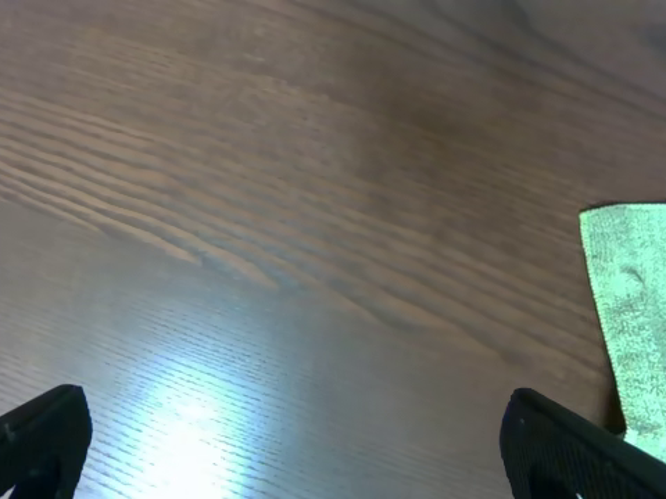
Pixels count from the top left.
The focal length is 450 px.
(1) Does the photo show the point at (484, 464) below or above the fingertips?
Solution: below
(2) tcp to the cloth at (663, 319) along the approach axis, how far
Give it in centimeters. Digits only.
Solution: 18.3
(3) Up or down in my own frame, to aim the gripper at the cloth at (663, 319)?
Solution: down
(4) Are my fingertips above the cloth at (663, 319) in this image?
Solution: no
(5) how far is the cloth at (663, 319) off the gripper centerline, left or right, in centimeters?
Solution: right 25.6
